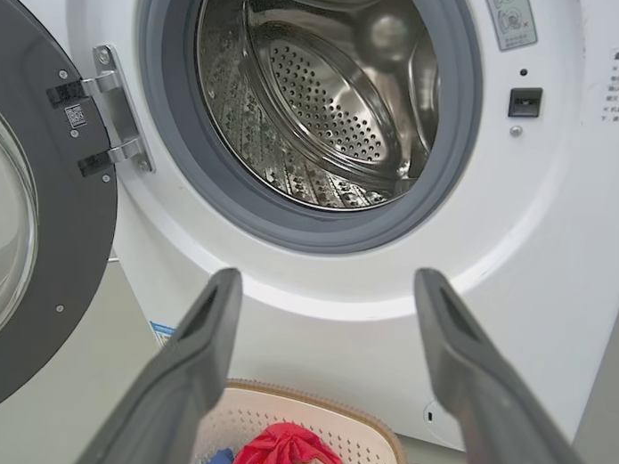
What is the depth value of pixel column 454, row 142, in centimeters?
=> Depth: 37 cm.
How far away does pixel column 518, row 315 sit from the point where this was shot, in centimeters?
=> About 42 cm.
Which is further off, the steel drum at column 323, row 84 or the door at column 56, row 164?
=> Looks like the steel drum.
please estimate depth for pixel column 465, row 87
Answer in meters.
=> That's 0.35 m.
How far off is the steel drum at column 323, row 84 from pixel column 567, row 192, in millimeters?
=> Roughly 543 mm.
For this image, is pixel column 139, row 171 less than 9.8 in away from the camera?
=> no
